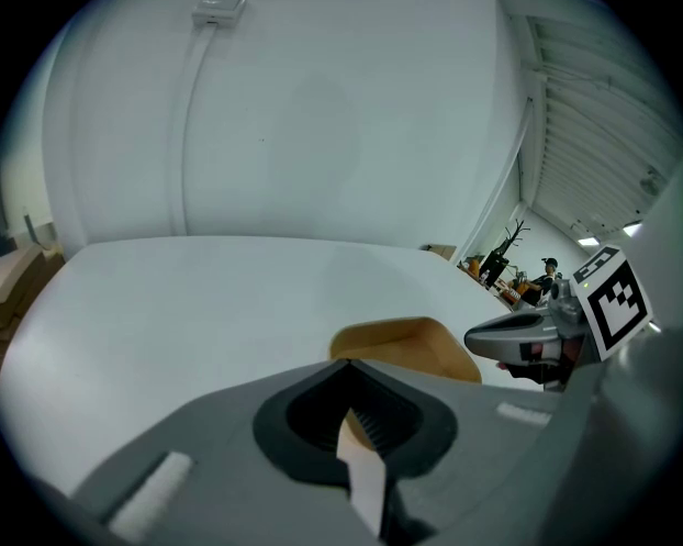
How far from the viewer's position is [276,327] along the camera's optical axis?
194mm

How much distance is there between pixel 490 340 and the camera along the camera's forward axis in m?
0.128

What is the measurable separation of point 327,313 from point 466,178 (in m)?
1.057

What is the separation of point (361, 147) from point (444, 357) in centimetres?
51.5

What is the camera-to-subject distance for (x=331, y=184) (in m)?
0.428

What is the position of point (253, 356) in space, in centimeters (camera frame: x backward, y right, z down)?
(-15.5, -9.6, 8.9)

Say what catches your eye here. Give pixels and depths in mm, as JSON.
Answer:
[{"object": "container", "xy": [416, 346], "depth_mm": 206}]

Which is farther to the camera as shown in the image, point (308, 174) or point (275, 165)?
point (308, 174)

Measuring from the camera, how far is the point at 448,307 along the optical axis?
0.338 metres

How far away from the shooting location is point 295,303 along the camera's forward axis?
0.236 metres

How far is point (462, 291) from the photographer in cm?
42.6

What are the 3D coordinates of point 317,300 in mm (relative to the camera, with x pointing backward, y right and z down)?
(-254, -37, 43)

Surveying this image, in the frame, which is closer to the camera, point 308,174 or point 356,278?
point 356,278

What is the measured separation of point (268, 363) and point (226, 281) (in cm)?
14.7

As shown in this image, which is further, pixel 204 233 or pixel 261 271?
pixel 204 233

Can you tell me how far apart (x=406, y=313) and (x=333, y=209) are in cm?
36.0

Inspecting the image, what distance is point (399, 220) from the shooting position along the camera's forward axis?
2.158ft

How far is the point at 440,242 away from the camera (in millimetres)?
1012
